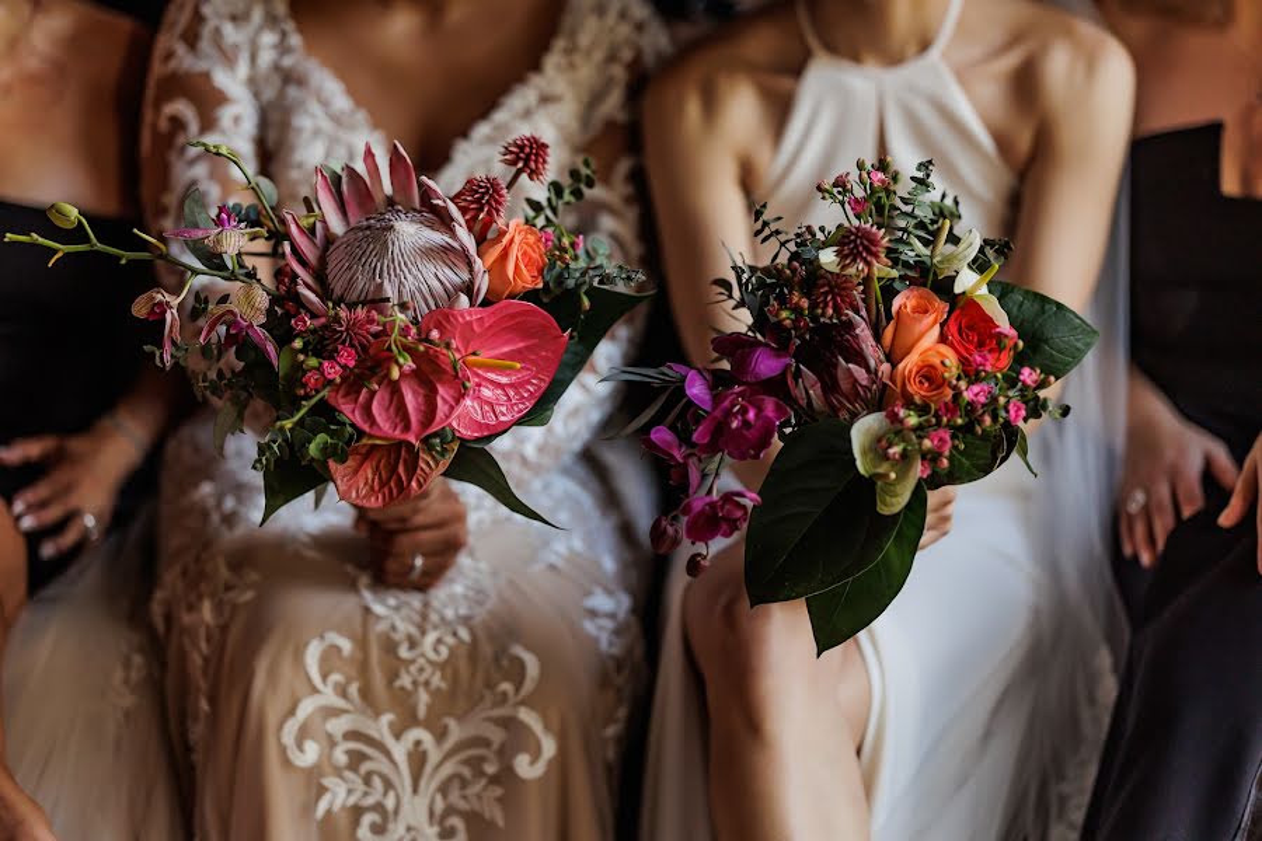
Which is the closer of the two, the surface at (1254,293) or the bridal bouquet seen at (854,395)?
The bridal bouquet seen at (854,395).
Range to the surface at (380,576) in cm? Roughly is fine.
175cm.
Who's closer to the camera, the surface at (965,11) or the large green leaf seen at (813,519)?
The large green leaf seen at (813,519).
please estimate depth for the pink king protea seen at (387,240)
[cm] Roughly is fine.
136cm.
